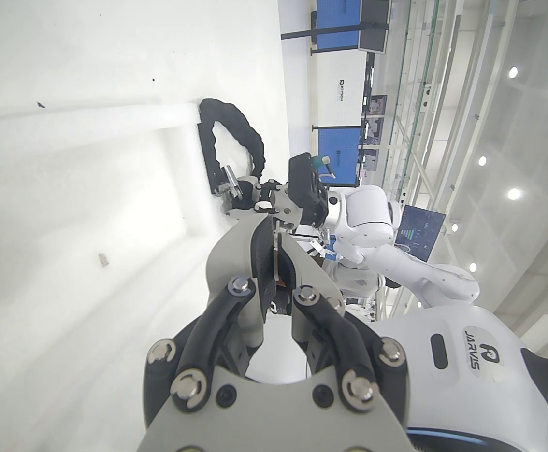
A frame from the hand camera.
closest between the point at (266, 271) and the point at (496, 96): point at (266, 271)
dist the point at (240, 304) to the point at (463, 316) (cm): 55.6
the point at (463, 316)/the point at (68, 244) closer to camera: point at (68, 244)
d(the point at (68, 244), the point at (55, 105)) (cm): 9.8
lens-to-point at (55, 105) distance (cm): 15.1
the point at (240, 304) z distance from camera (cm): 8.6
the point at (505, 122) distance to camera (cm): 355.2
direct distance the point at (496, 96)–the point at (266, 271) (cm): 569.9
